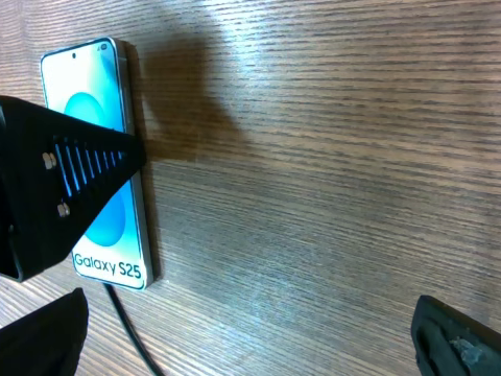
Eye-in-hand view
in-plane offset from the tool axis to the phone at (82, 69) (mm; positive means right and down):
(-96, -53)
forward fingertip travel left to the phone at (82, 69) (mm):
128
